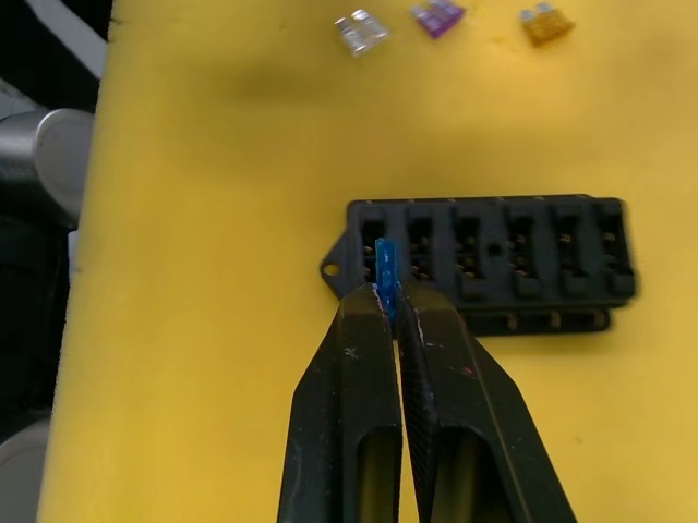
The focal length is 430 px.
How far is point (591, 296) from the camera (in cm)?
12.8
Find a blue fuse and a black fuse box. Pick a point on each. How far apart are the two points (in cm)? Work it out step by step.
Blue fuse: pixel (384, 266), depth ~ 10.7 cm
Black fuse box: pixel (491, 262), depth ~ 13.3 cm
Gap in the image plane ~ 3.5 cm
Depth gap = 13.3 - 10.7 = 2.6 cm
Distance = sqrt(gap in the image plane**2 + depth gap**2) = sqrt(3.5**2 + 2.6**2) = 4.4 cm
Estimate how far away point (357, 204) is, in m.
0.15
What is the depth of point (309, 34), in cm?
18.1
